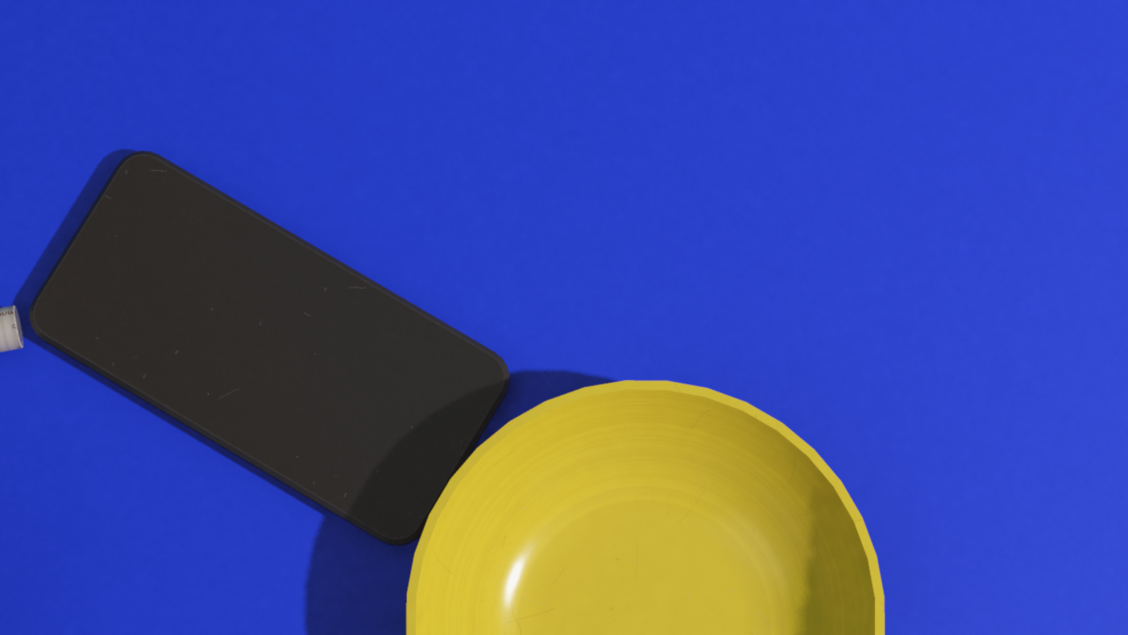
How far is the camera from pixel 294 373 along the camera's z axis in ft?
4.436

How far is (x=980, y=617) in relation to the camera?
134.7 centimetres

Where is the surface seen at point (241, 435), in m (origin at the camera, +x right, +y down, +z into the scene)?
(-0.105, 0.038, 1.349)

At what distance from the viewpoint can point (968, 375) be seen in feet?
4.463

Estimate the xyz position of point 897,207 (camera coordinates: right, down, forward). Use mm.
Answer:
(110, -36, 1370)

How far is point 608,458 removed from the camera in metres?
1.343

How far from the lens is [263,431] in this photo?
1.349 m

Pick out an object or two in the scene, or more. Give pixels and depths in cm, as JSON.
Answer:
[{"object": "phone", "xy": [270, 347], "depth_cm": 135.4}]

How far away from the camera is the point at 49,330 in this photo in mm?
1355

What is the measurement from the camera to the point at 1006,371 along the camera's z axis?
4.463ft

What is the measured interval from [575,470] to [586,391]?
0.032 m

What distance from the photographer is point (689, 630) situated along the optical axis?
1342 mm

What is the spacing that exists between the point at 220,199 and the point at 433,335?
84mm

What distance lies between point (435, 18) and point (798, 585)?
22.5 cm
